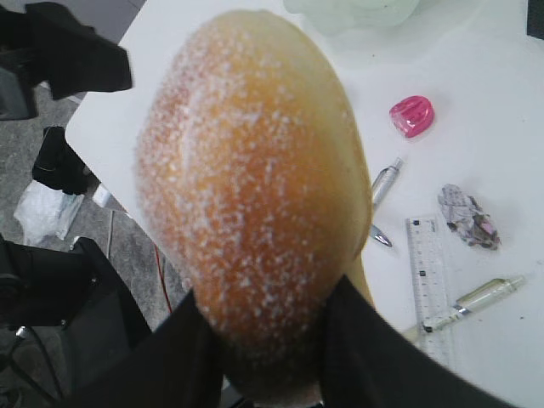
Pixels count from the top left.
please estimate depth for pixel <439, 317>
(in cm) 38.3
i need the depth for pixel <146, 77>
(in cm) 67.0
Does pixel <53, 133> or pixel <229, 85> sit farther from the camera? pixel <53, 133>
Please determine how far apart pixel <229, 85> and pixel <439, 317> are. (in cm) 36.3
